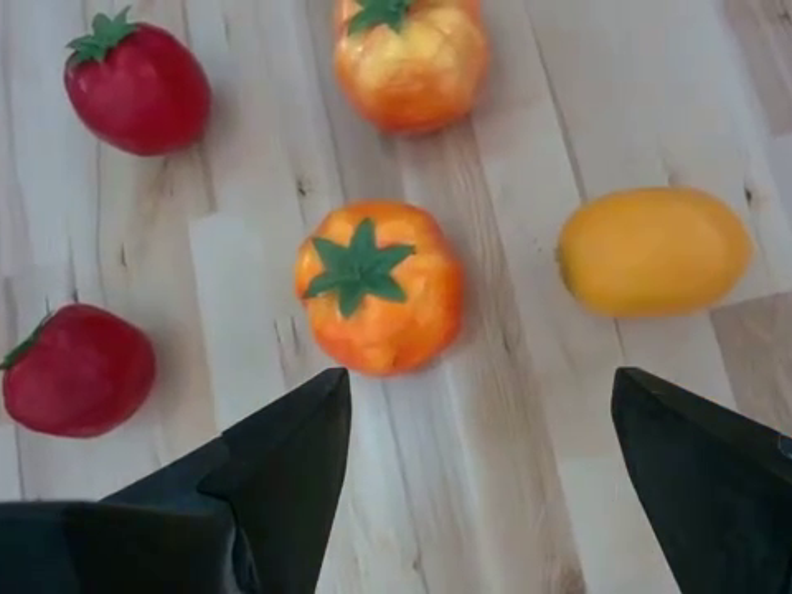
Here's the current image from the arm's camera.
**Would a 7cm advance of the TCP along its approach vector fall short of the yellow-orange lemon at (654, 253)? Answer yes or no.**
yes

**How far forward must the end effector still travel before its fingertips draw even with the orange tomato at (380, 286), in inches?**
Depth-wise, along the approach, the orange tomato at (380, 286) lies in front of the fingers by 4.6in.

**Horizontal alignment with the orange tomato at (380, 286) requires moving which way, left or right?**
Horizontally, the orange tomato at (380, 286) is offset from the gripper to the left.

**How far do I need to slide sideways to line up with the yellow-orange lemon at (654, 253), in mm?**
The side-to-side move that centers the gripper on the yellow-orange lemon at (654, 253) is 78mm right.

